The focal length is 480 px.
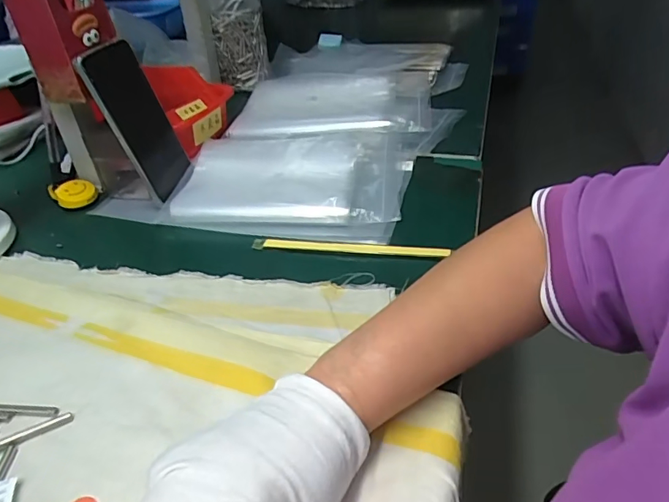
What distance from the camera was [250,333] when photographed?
14.71 inches

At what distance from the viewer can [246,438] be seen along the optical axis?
0.793 ft

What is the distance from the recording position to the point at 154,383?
13.58 inches

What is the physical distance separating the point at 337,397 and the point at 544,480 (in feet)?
1.92

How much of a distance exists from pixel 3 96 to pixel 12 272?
1.180ft

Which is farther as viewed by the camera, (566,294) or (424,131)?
(424,131)

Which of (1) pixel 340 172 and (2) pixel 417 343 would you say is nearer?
(2) pixel 417 343

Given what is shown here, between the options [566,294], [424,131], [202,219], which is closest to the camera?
[566,294]

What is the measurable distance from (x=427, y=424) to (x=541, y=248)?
135 mm

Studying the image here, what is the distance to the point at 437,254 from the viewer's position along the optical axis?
0.43m

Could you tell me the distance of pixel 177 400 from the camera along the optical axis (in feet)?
1.08

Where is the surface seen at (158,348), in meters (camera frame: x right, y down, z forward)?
(-0.134, 0.074, 0.368)

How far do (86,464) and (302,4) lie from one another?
1.38 metres

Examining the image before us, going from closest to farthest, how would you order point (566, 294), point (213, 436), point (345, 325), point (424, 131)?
point (213, 436)
point (566, 294)
point (345, 325)
point (424, 131)

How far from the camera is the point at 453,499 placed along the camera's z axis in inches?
10.75

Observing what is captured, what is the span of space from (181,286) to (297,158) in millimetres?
209

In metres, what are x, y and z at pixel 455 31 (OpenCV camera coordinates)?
(0.360, -0.653, 1.436)

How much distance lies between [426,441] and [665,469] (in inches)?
5.60

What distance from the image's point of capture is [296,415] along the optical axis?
0.26 metres

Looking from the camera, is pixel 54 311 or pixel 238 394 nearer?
pixel 238 394

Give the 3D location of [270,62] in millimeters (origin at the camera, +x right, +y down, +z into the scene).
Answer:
(-111, -328, 838)

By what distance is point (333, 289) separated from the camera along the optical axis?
411 millimetres

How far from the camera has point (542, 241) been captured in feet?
1.03
